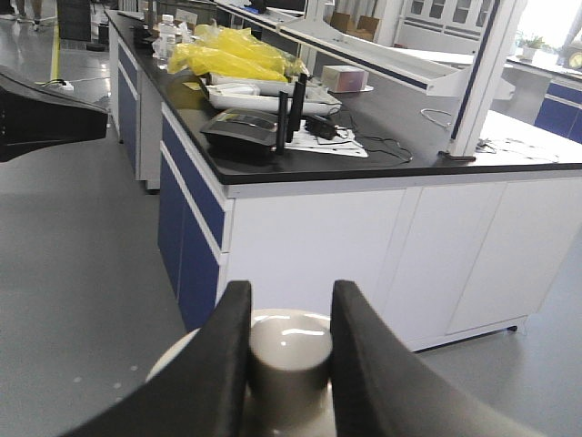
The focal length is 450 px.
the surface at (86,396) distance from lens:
131cm
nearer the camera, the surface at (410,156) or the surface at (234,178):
the surface at (234,178)
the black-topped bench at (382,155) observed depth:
126cm
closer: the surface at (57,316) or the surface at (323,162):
the surface at (323,162)
